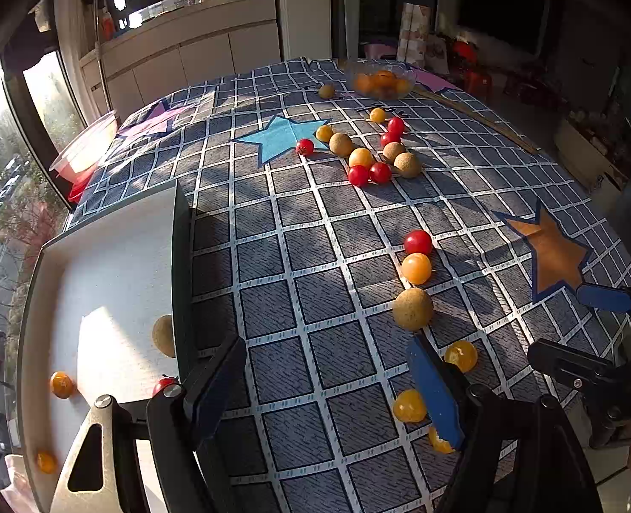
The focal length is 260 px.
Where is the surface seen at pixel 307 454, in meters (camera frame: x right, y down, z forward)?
(-0.006, 0.110, 0.117)

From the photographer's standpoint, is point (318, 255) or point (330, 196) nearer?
point (318, 255)

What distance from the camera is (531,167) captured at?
272 mm

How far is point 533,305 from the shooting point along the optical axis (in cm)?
15.7

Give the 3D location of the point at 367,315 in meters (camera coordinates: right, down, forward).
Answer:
(0.034, 0.039, 0.167)

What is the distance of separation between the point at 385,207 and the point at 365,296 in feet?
0.294

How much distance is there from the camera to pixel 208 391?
0.072 metres

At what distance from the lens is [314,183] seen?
24.4cm

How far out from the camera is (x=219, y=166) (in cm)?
27.4

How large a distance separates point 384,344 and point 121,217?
0.264m

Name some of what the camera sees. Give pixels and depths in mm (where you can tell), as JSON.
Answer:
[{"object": "blue star", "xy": [280, 137], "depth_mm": 303}, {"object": "red bucket", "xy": [79, 181]}]

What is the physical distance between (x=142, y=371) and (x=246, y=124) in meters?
0.333

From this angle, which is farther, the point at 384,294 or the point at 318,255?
the point at 318,255

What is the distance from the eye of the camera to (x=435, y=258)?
0.190 metres

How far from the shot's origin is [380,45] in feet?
4.124

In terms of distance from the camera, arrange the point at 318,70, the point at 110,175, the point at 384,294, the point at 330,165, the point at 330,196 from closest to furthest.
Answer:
the point at 384,294 < the point at 330,196 < the point at 330,165 < the point at 110,175 < the point at 318,70

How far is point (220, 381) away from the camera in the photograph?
0.264 feet

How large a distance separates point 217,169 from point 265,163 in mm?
57
